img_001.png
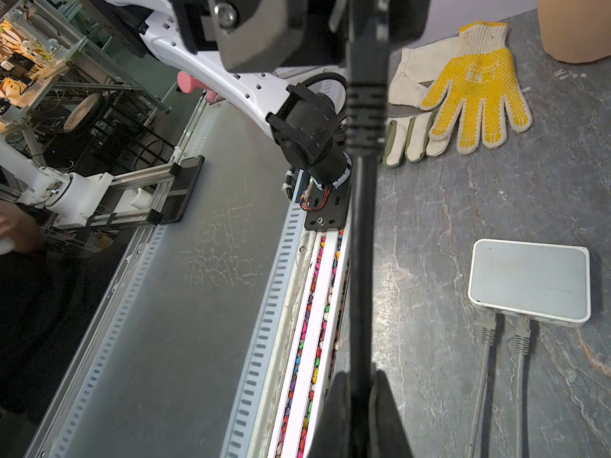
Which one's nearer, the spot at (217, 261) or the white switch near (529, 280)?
the white switch near (529, 280)
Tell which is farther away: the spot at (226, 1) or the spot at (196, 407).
the spot at (196, 407)
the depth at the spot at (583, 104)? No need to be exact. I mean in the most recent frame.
314 millimeters
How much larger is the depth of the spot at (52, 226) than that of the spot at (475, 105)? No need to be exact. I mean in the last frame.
562 millimeters
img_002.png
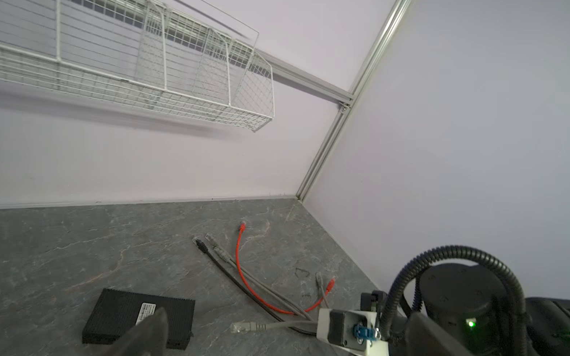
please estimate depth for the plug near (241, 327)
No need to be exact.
436 millimeters
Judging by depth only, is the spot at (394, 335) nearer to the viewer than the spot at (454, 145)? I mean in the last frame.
yep
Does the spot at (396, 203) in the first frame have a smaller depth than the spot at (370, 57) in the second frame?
yep
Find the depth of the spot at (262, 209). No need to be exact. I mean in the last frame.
795 millimeters
